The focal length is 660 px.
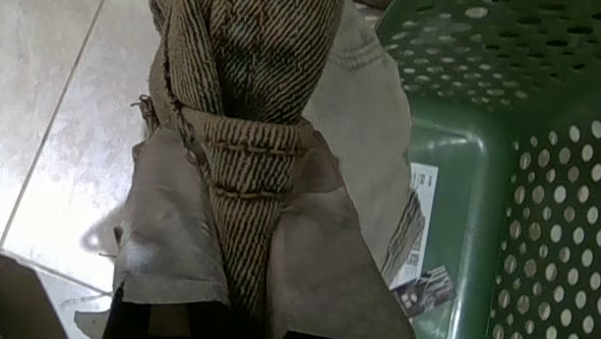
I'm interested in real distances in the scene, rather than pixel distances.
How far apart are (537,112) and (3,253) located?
1.856 feet

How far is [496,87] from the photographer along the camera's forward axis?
65.8cm

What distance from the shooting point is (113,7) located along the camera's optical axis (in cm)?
70.2

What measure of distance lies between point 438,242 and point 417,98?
160mm

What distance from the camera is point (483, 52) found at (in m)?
0.583

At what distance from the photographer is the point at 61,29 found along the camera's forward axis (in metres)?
0.691

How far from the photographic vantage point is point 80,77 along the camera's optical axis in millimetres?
693

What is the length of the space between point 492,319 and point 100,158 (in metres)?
0.445

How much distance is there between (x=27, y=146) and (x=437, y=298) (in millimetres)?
473

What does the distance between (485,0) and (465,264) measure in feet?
1.136

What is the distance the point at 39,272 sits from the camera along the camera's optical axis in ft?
2.228

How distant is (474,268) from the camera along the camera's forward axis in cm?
74.5

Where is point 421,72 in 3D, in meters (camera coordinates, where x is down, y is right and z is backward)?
(-0.092, 0.110, -0.645)

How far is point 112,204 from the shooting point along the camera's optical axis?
0.699 metres

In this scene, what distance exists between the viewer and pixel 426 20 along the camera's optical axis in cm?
51.9

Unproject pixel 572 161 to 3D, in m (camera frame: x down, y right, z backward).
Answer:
(-0.009, 0.243, -0.651)

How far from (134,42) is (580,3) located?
1.423ft

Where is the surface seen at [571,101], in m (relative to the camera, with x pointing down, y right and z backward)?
(-0.062, 0.235, -0.632)
